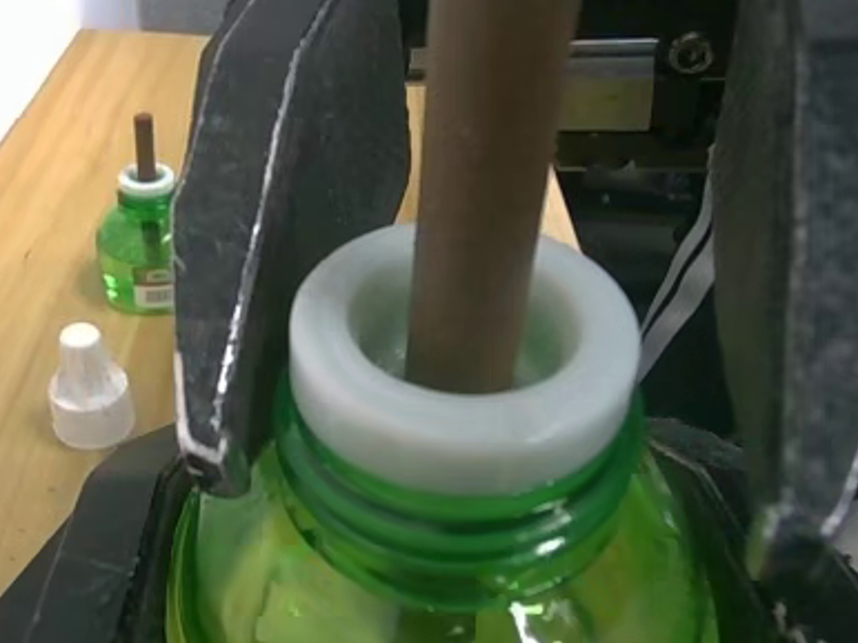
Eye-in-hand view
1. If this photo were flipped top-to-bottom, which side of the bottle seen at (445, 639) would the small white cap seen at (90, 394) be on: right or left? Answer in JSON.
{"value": "left"}
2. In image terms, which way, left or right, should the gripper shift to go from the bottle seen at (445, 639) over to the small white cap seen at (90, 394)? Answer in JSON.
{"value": "left"}
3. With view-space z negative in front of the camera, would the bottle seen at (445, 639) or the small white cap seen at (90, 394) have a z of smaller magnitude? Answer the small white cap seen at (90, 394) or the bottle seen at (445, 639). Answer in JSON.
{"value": "the bottle"}
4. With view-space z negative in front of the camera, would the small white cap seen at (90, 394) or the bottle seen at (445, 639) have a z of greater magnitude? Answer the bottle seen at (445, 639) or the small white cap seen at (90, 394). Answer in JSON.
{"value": "the small white cap"}
